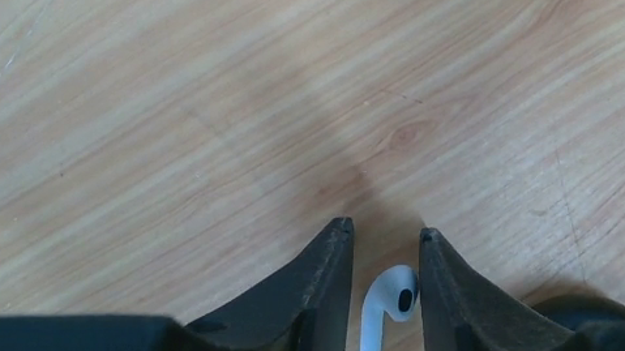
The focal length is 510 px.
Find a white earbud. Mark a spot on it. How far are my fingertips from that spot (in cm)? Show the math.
Where the fingertips would meet: at (382, 233), depth ≈ 14.9 cm
White earbud: at (393, 292), depth ≈ 15.0 cm
Ahead = object depth - fingertip depth = 15.0 - 14.9 = 0.1 cm
Right of the fingertips ≈ 0.3 cm
Down from the fingertips ≈ 1.8 cm
Total distance = √(ahead² + right² + down²) = √(0.1² + 0.3² + 1.8²) = 1.8 cm
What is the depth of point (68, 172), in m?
0.147
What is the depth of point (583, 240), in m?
0.154
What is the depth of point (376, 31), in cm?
14.8
